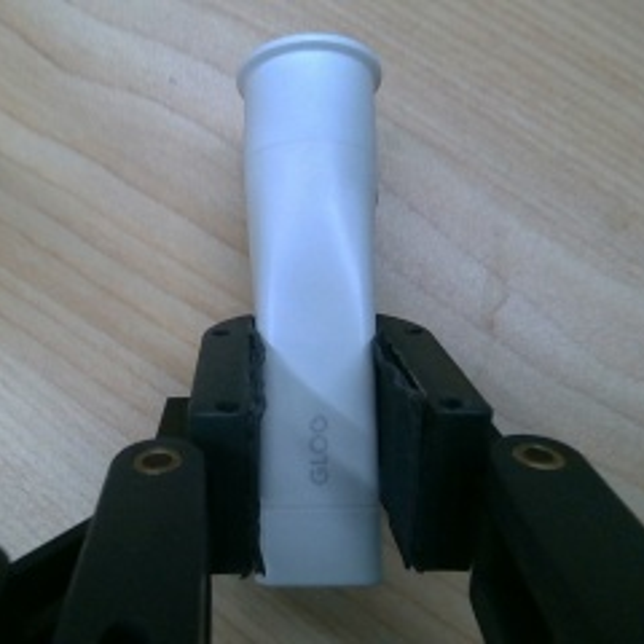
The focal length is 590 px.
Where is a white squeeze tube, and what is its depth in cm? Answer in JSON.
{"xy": [312, 73], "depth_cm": 10.0}
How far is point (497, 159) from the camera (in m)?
0.12
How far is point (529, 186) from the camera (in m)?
0.12
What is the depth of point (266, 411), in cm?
8.1
